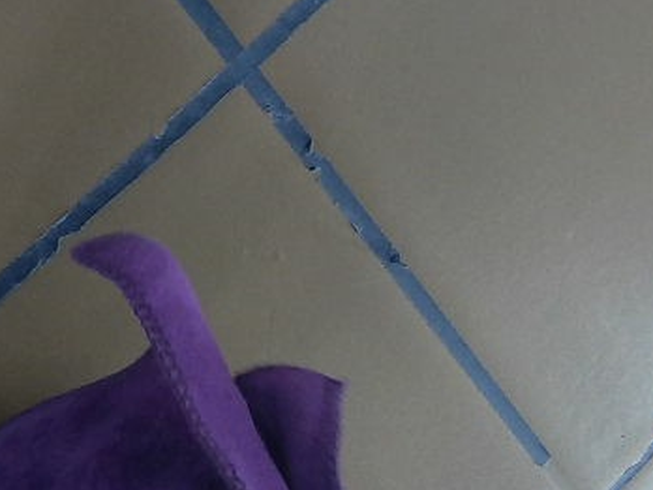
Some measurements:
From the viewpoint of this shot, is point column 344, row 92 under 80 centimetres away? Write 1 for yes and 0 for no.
1

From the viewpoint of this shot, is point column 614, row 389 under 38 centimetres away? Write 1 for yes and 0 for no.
0

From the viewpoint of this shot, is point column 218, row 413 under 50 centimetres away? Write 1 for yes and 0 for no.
1

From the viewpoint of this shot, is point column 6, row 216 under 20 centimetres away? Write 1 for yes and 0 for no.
0

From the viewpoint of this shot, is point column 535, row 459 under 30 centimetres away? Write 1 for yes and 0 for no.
0

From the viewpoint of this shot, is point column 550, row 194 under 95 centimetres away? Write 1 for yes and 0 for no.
1

